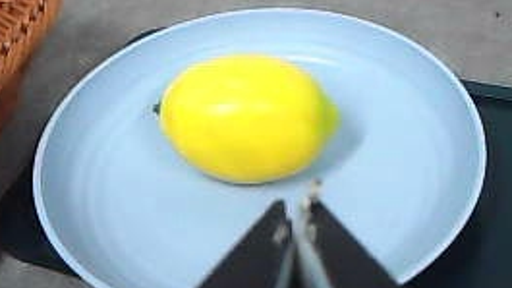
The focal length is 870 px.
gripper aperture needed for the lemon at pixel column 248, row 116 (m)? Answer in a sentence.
The lemon at pixel column 248, row 116 is approximately 0.06 m in width.

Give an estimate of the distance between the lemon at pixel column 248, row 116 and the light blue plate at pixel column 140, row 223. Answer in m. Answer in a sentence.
As the crow flies, the lemon at pixel column 248, row 116 to the light blue plate at pixel column 140, row 223 is 0.07 m.

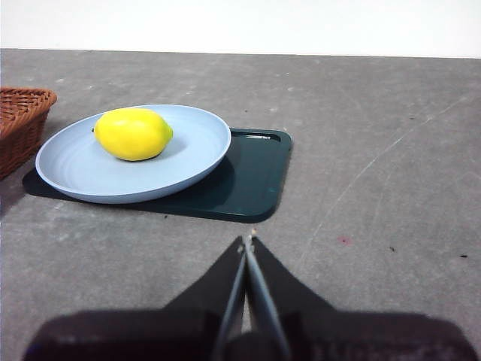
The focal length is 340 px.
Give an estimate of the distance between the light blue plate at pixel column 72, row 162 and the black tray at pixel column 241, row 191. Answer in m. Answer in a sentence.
As the crow flies, the light blue plate at pixel column 72, row 162 to the black tray at pixel column 241, row 191 is 0.19 m.

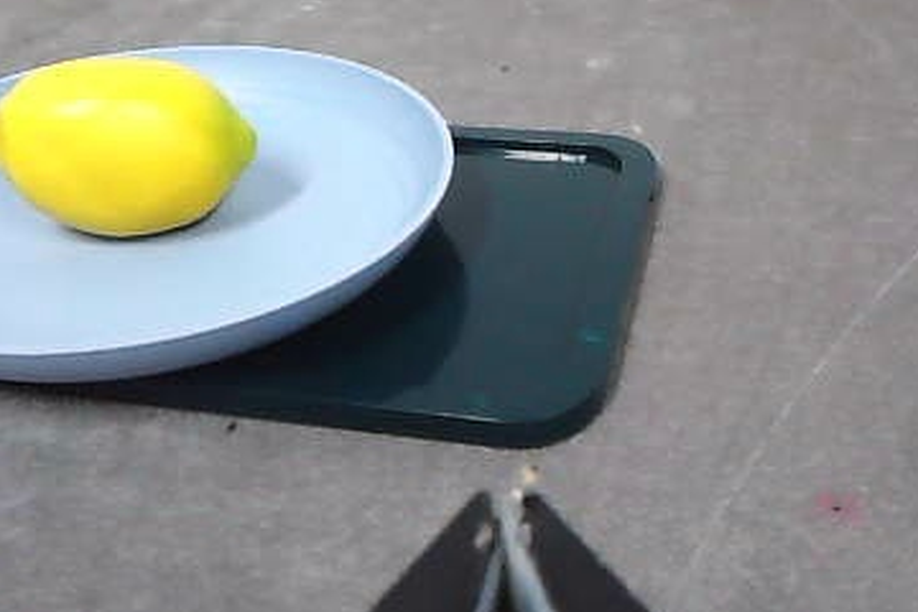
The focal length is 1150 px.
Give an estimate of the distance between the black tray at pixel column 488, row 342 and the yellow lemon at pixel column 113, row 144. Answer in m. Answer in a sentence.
As the crow flies, the black tray at pixel column 488, row 342 to the yellow lemon at pixel column 113, row 144 is 0.13 m.

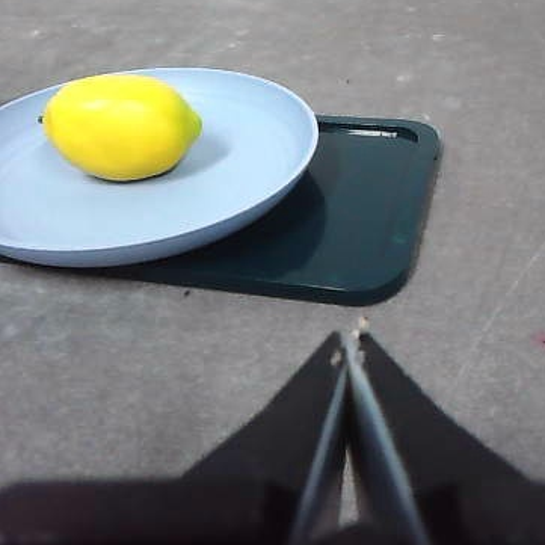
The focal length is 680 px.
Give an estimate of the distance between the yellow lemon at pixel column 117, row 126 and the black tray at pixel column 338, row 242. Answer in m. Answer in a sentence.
As the crow flies, the yellow lemon at pixel column 117, row 126 to the black tray at pixel column 338, row 242 is 0.13 m.

